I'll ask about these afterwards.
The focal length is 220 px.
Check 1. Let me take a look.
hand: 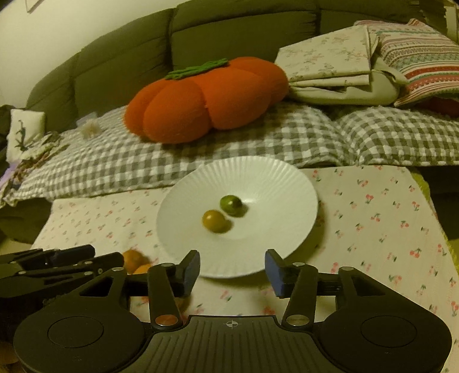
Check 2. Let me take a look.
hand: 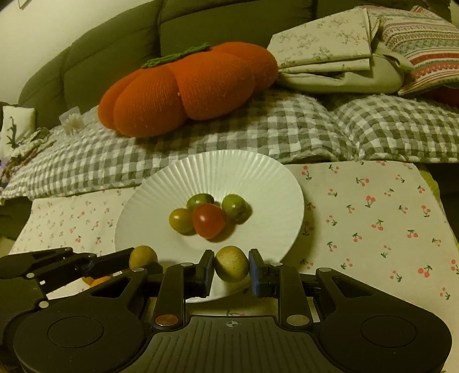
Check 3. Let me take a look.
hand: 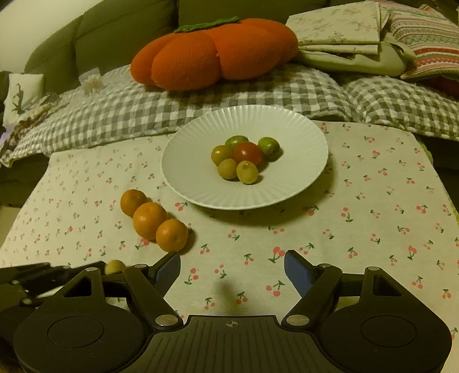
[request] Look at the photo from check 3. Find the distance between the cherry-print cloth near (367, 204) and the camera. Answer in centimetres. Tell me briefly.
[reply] Around 23.1 centimeters.
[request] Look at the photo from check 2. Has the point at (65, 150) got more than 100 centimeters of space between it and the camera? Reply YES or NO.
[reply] NO
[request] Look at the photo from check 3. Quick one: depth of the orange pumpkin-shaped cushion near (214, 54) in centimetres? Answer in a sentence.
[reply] It's roughly 32.9 centimeters from the lens.
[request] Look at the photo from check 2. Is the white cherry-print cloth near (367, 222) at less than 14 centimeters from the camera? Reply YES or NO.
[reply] NO
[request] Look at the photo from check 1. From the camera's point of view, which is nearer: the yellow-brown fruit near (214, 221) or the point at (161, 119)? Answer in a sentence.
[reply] It looks like the yellow-brown fruit near (214, 221) is nearer.
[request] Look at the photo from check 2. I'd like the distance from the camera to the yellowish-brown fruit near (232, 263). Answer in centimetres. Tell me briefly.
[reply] 12.4 centimeters.
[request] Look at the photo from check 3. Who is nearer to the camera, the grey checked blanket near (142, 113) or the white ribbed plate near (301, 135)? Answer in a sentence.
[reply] The white ribbed plate is closer to the camera.
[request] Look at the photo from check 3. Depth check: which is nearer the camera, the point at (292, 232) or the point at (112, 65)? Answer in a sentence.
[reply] It's the point at (292, 232).
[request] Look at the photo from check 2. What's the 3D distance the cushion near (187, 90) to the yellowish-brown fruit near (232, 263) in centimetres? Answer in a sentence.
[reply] They're about 26.4 centimeters apart.
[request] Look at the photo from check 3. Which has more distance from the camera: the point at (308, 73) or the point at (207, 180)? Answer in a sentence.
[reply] The point at (308, 73) lies farther out.
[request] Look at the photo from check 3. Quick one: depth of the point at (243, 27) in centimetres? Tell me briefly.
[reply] Somewhere near 33.6 centimeters.
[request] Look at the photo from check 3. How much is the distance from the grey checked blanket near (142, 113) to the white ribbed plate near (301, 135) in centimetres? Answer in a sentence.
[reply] That's roughly 29.8 centimeters.
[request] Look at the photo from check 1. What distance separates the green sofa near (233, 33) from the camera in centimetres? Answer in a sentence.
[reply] It's about 69.6 centimeters away.
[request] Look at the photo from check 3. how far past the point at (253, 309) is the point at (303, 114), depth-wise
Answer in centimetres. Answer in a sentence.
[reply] It's 16.1 centimeters deeper.
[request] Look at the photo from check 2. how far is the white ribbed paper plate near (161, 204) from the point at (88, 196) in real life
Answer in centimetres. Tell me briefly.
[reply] ~21.3 centimeters
